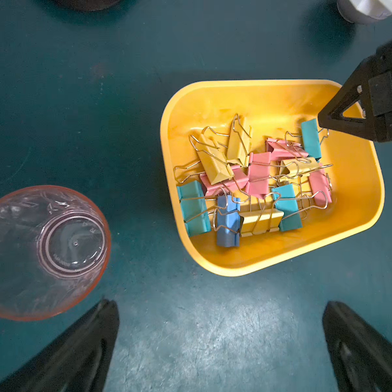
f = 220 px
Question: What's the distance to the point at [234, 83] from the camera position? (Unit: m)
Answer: 0.204 meters

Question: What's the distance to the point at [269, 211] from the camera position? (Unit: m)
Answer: 0.244 meters

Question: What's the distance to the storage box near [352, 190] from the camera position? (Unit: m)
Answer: 0.259 meters

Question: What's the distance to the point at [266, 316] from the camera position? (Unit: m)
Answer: 0.248 meters

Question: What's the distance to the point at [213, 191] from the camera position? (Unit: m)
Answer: 0.233 meters

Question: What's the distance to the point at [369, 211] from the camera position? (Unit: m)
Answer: 0.231 meters

